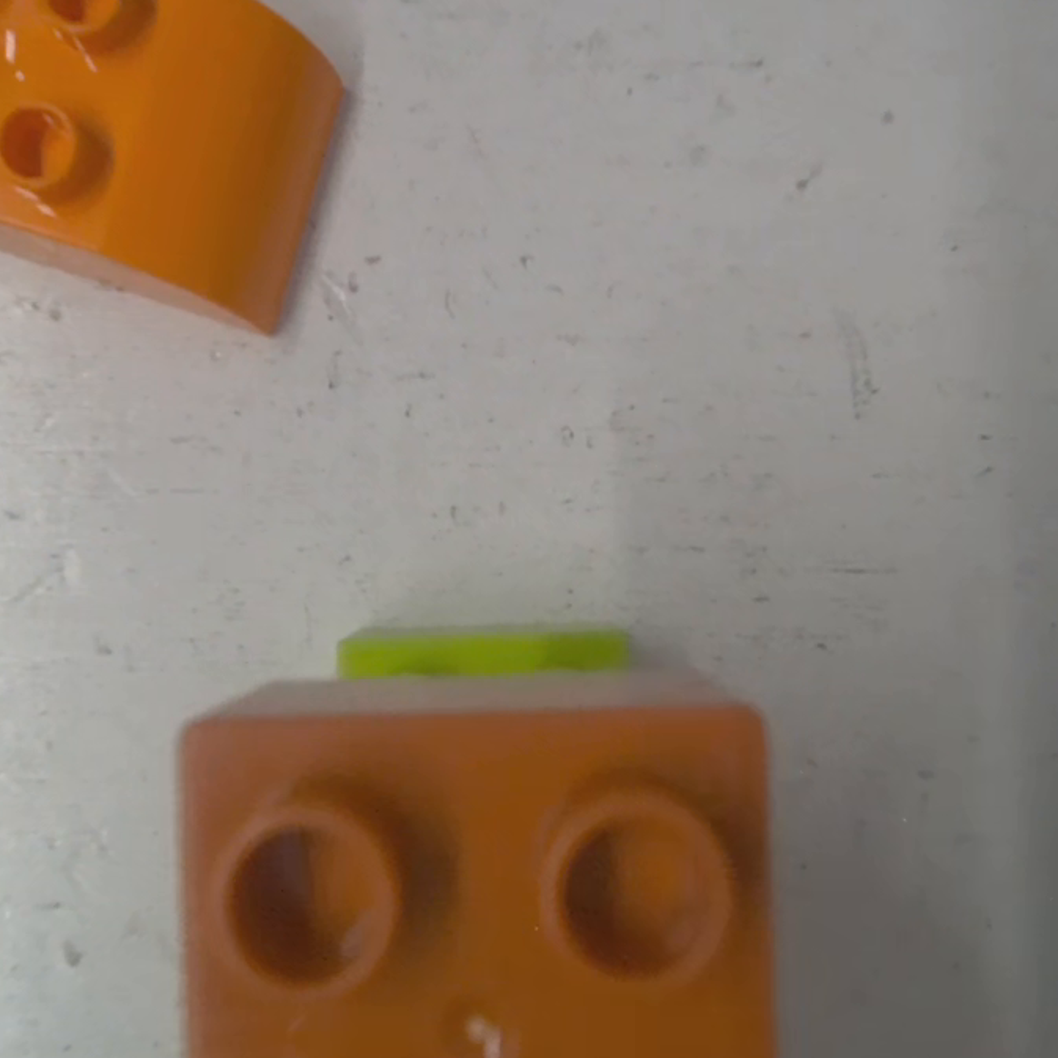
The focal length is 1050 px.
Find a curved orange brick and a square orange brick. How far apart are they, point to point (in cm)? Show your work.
Curved orange brick: at (55, 93), depth: about 11.8 cm
Square orange brick: at (472, 981), depth: about 6.2 cm
Gap in the image plane: about 8.3 cm
Depth gap = 11.8 - 6.2 = 5.6 cm
Total distance = sqrt(gap in the image plane^2 + depth gap^2) = sqrt(8.3^2 + 5.6^2) = 10.0 cm
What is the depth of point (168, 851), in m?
0.131
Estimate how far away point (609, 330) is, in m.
0.133
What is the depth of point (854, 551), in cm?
13.3
